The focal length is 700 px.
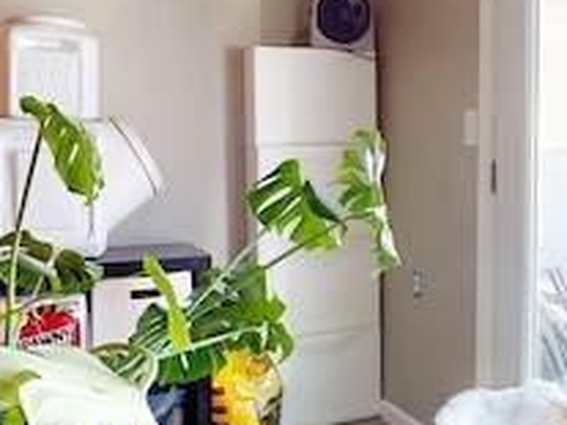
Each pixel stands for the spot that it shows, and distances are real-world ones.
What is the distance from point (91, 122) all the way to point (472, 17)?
138 cm

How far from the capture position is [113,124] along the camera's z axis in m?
2.55

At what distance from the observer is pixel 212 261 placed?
2826mm

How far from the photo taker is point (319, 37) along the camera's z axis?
2915mm

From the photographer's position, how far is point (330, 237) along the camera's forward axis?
1.28 metres

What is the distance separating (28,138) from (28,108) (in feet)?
4.69

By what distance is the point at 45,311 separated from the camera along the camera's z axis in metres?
2.35

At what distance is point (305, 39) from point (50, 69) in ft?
3.47

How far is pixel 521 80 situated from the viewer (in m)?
2.07

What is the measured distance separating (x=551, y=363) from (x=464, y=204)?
638 mm

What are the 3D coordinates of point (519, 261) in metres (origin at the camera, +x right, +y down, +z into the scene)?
(0.76, 0.15, 2.13)

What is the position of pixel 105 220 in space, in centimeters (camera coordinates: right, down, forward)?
(-58, 2, 252)

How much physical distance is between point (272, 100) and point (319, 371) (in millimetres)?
1140

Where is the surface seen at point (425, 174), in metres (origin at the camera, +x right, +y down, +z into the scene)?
(0.58, -0.16, 2.66)

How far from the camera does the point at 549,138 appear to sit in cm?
200

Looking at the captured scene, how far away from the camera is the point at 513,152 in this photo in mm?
2127

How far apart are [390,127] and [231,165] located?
693 millimetres

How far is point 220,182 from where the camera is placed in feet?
9.86
